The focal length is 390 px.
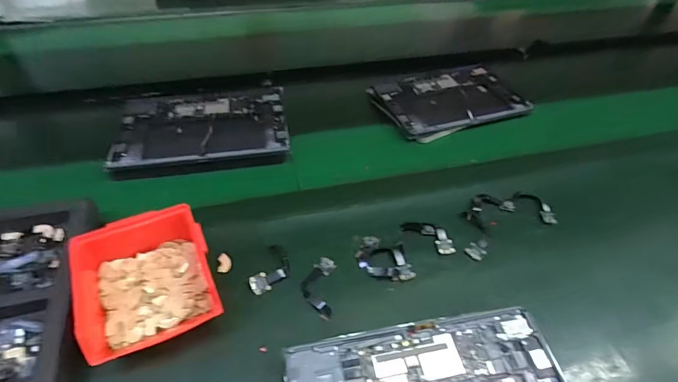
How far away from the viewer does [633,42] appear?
1288 millimetres

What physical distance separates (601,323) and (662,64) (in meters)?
1.06

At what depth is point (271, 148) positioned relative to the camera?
1.884 ft

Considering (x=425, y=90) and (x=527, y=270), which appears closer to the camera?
(x=527, y=270)

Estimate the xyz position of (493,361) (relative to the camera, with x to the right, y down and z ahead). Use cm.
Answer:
(15.1, 16.7, 37.9)

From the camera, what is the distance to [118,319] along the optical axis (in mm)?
395

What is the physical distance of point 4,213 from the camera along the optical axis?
529mm

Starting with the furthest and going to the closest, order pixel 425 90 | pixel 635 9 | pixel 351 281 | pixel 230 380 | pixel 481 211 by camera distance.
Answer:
pixel 635 9 > pixel 425 90 > pixel 481 211 > pixel 351 281 > pixel 230 380

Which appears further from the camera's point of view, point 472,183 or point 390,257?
point 472,183

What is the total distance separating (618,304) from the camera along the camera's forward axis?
0.46m

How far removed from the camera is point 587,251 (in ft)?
1.60

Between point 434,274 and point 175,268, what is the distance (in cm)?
30.3

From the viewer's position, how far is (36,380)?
13.39 inches

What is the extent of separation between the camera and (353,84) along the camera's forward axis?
89.0 cm

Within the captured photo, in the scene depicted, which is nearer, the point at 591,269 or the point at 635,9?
the point at 591,269

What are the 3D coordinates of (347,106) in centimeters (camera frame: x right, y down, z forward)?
(1.9, -19.9, 90.7)

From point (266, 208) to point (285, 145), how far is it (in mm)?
108

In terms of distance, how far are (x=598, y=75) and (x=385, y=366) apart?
1.47 meters

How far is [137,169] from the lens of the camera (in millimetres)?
549

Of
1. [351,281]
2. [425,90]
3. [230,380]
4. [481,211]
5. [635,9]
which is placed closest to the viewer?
[230,380]

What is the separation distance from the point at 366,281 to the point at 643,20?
4.592ft

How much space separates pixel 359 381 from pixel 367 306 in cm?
9.1

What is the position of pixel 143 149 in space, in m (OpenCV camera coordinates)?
(-0.287, -0.061, 0.569)
